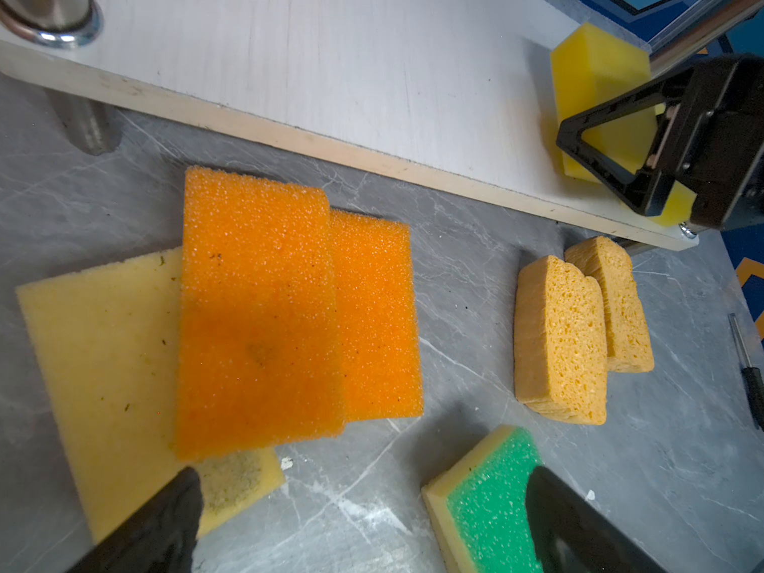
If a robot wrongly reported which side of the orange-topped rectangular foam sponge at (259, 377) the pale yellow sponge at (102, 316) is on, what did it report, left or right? right
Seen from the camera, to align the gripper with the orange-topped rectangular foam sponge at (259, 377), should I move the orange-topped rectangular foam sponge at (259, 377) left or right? right
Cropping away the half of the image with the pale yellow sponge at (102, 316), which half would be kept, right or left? right
